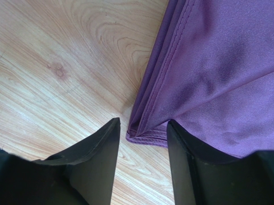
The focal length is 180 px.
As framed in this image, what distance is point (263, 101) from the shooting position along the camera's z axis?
0.146 m

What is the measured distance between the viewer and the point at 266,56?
0.130 metres

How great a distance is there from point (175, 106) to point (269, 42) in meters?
0.081

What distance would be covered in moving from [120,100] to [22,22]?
3.58 inches

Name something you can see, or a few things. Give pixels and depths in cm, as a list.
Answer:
- napkin [241,72]: 13.7 cm

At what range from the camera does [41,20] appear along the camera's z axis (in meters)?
0.132

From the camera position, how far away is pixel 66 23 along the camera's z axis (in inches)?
5.18

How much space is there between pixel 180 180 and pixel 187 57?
86 millimetres

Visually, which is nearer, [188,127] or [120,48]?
[120,48]

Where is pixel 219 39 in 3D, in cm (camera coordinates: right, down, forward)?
(5.9, -4.5, 12.8)

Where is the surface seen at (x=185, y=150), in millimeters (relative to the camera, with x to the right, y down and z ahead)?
(23, 22, 84)

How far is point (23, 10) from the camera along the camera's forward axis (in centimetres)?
13.0

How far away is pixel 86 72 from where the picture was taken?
0.484 feet

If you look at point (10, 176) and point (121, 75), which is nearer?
point (10, 176)

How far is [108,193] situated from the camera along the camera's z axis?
4.23 inches

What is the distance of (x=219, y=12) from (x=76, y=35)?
0.101m

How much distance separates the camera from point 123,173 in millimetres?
197

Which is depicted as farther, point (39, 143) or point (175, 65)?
point (39, 143)
